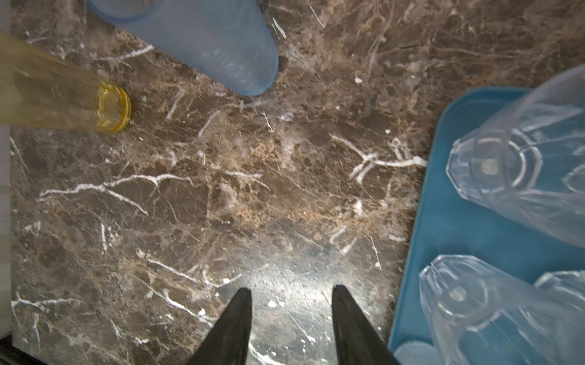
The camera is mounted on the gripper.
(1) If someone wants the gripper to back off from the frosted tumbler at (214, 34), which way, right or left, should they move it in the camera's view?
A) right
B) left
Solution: A
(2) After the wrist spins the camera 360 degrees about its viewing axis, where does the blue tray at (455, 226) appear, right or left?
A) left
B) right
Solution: B
